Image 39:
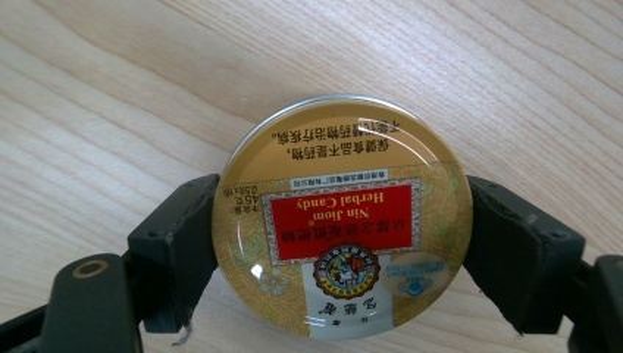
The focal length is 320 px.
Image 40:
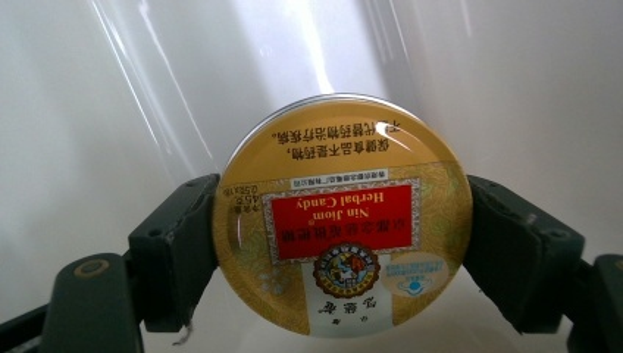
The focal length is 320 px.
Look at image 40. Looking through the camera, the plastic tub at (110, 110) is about 0.167 metres away.
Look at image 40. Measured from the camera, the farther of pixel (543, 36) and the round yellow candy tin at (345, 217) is pixel (543, 36).
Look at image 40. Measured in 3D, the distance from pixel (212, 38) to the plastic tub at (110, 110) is 0.066 metres.
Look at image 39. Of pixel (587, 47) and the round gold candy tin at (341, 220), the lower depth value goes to the round gold candy tin at (341, 220).
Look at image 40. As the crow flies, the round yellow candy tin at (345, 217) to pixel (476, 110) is 0.149 metres.
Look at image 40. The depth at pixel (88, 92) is 0.164 metres.
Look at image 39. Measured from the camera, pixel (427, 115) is 0.099 metres away.
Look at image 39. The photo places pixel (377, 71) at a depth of 0.095 metres.
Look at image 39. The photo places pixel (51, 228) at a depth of 0.107 metres.
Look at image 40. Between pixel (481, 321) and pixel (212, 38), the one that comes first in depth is pixel (212, 38).
